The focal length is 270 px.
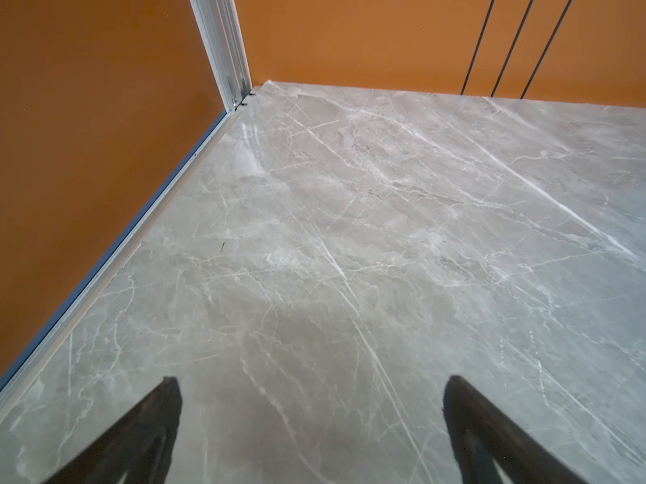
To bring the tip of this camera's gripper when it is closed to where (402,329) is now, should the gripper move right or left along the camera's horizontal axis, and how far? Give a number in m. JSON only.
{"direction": "right", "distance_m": 0.058}

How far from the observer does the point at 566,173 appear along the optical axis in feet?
0.871

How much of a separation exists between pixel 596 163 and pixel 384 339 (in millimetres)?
272

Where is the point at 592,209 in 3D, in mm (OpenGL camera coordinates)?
(228, 26, -239)

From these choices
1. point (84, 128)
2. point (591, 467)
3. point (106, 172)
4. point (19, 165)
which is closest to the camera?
point (591, 467)

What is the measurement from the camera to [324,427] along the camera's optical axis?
159mm

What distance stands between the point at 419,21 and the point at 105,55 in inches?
13.64

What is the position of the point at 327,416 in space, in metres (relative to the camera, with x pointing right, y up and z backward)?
(0.002, -0.096, -0.162)

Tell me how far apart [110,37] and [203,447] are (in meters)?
0.338

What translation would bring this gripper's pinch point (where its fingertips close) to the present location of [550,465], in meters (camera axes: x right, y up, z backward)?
(0.053, 0.004, 0.034)

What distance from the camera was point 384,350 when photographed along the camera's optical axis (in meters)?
0.181

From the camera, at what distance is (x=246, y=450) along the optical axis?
0.154 metres

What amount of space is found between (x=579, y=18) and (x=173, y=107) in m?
0.473

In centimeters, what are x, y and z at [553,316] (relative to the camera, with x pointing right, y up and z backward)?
(15.5, -4.7, -19.0)

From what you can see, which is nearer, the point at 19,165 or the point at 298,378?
the point at 298,378

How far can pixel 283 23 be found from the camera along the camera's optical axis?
36.8 cm

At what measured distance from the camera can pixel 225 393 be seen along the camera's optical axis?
0.171m

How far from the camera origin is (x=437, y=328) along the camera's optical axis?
0.188 meters

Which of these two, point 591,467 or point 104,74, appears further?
point 104,74

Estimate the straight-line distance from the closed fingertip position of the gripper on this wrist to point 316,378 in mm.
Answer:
85

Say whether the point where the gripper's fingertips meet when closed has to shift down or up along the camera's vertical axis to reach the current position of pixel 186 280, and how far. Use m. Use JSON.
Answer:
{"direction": "up", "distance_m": 0.020}

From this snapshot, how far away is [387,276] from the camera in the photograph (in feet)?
0.696

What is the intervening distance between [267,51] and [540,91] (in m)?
0.373

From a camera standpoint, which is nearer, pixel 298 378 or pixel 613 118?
pixel 298 378

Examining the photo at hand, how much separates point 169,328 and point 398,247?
18.6 centimetres

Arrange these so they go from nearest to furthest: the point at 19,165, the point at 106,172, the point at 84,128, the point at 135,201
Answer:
the point at 19,165 < the point at 84,128 < the point at 106,172 < the point at 135,201

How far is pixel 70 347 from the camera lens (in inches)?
7.53
